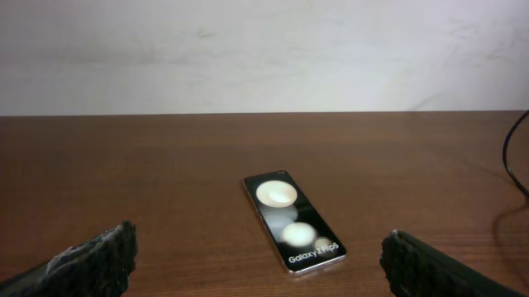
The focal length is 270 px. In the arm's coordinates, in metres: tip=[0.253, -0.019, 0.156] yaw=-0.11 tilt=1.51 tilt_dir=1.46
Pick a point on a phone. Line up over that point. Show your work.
Phone: pixel (309, 247)
Going straight down, the gripper lands: below the picture
Error right in the picture ≈ 0.051 m
Error up in the picture ≈ 0.139 m
Picture right, in the arm's axes = (cos(yaw), sin(yaw)) = (cos(-0.11), sin(-0.11)) = (0.994, -0.110)
Picture up, in the arm's axes = (-sin(yaw), cos(yaw)) = (0.110, 0.994)
Move = error right · picture right + error up · picture up = 0.051 · (0.994, -0.110) + 0.139 · (0.110, 0.994) = (0.066, 0.133) m
New position = tip + move = (0.253, -0.019) + (0.066, 0.133) = (0.319, 0.114) m
Length of the move = √(0.066² + 0.133²) = 0.148 m
Lined up already (within 0.02 m)? 0.148 ≥ 0.02, so no
